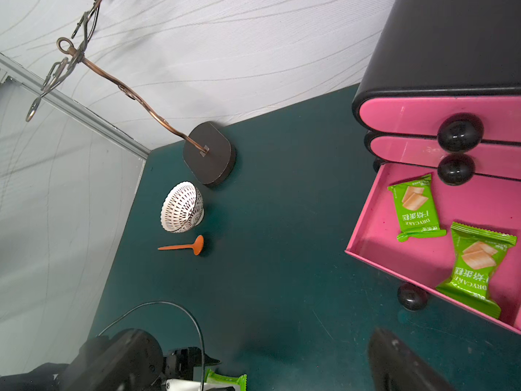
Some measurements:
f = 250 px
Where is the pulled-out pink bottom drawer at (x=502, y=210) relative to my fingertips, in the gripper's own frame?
0.290 metres to the right, 0.043 metres down, 0.195 metres forward
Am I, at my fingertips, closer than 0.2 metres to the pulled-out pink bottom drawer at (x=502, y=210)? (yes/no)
no
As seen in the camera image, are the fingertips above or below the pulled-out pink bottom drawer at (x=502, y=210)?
below
